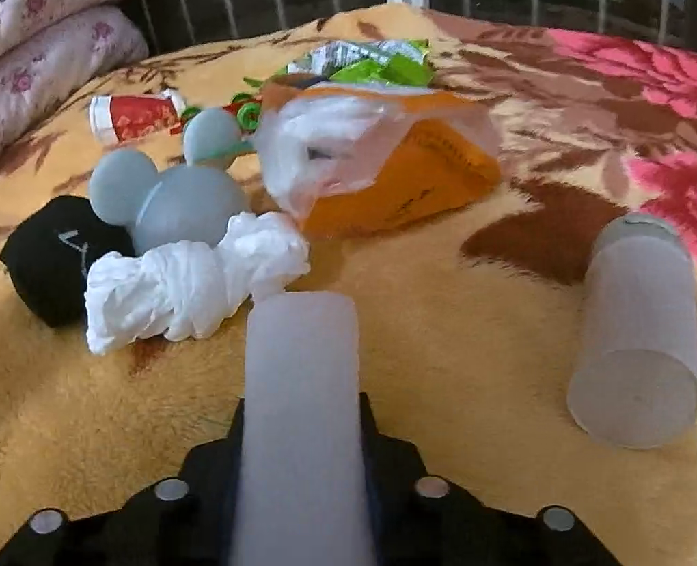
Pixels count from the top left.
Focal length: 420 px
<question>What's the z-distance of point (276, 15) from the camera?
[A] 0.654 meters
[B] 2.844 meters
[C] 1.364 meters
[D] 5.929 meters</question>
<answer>A</answer>
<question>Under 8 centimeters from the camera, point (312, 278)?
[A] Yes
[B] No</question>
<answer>B</answer>
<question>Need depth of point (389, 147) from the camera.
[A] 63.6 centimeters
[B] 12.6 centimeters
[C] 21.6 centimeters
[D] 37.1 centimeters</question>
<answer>B</answer>
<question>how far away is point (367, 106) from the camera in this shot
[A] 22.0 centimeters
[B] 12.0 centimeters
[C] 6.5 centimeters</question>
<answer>B</answer>
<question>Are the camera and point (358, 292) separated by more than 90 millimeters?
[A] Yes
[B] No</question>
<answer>A</answer>
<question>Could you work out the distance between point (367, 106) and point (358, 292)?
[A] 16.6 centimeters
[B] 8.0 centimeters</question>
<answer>B</answer>
